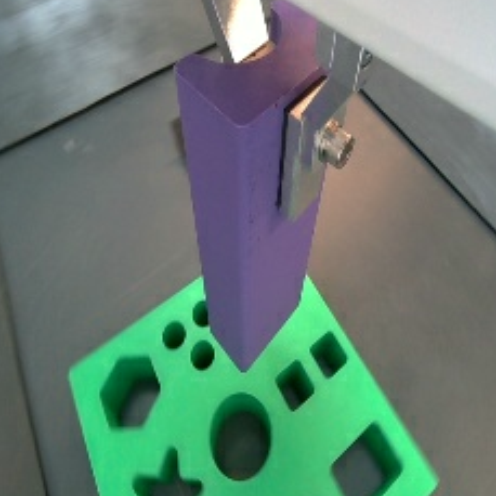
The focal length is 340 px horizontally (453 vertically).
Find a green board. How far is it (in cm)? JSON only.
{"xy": [310, 432], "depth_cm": 28.4}
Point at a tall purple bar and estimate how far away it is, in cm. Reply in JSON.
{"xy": [248, 204], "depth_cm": 13.0}
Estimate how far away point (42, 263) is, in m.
0.410
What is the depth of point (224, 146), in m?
0.118
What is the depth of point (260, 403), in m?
0.296
